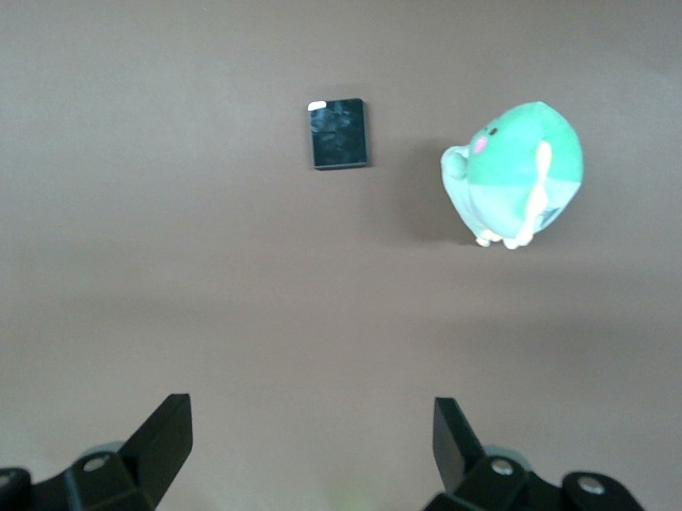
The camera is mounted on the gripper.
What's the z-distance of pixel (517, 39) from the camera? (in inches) 19.7 inches
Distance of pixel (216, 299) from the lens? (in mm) 611 millimetres
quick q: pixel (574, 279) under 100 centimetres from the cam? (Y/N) Y
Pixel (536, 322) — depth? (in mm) 572 millimetres
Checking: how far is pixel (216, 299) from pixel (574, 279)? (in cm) 50.5 centimetres
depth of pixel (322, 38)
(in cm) 52.0 centimetres
